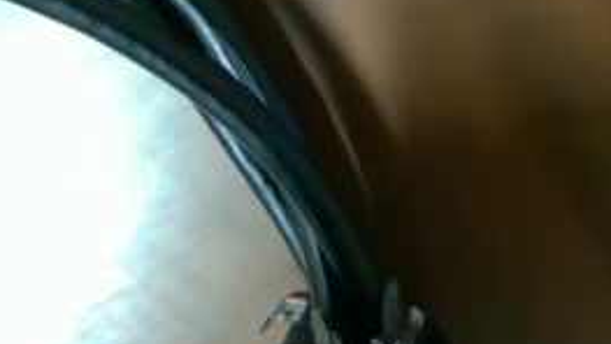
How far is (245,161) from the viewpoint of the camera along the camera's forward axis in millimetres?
87

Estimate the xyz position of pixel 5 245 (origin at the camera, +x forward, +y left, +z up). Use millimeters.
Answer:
(98, 37, -9)

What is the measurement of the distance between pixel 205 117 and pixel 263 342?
31mm

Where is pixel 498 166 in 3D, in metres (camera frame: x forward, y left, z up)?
(0.088, -0.023, 0.001)

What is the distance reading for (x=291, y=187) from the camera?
85mm

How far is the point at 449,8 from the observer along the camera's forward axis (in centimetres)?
8.2

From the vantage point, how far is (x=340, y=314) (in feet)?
0.29

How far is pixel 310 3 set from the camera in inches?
3.30

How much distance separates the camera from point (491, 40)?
0.08 metres

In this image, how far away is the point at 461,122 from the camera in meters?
0.09

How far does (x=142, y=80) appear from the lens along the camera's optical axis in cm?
8.9

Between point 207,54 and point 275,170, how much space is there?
0.01 meters

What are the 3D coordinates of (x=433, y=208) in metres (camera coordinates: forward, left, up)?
(0.091, -0.016, -0.004)

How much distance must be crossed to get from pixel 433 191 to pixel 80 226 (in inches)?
1.72

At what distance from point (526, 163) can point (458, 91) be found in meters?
0.01

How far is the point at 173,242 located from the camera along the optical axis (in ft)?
0.31

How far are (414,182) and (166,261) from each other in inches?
1.29

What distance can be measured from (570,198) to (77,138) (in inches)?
2.34
